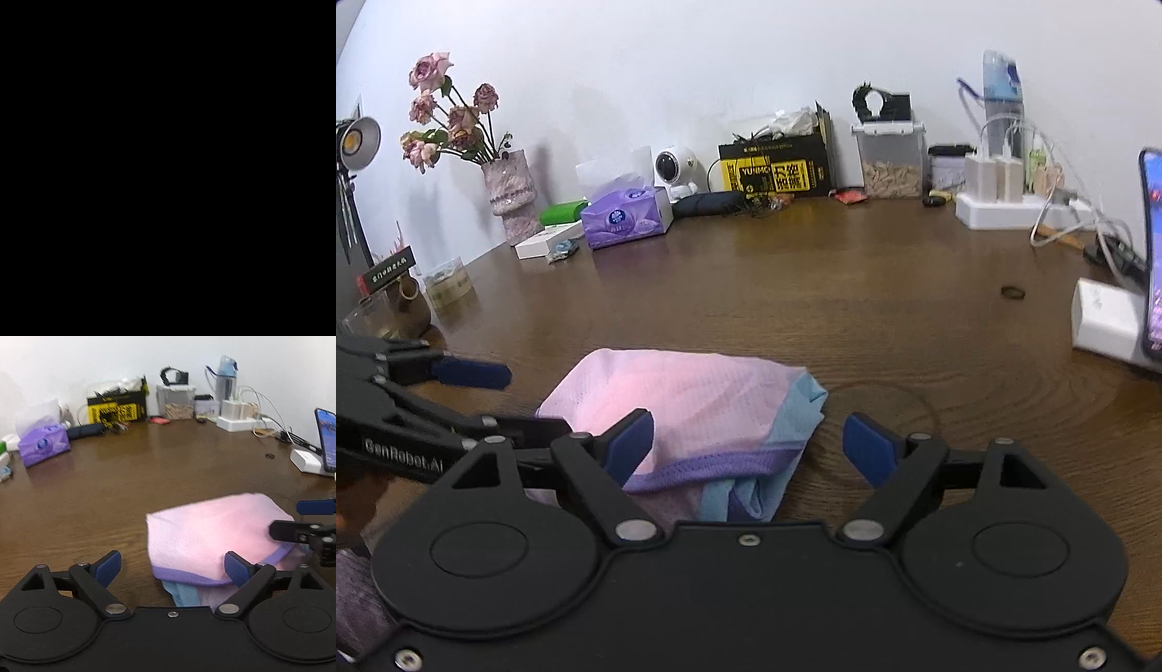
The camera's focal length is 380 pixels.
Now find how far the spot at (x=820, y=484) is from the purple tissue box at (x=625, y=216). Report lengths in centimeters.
51.0
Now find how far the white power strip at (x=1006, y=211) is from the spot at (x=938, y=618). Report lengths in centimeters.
48.0
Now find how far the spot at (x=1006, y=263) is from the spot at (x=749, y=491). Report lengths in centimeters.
33.6
